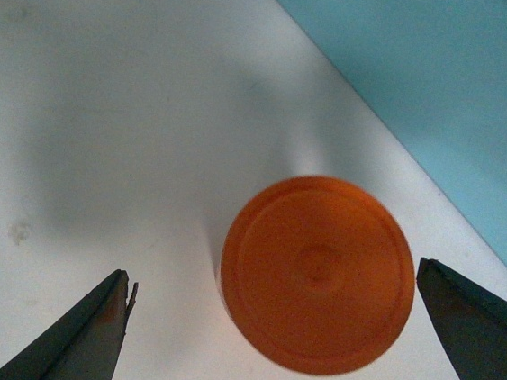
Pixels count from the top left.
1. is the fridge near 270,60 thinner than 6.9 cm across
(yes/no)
This image doesn't seem to have a fridge in it.
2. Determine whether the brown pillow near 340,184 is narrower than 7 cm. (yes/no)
I don't see a brown pillow.
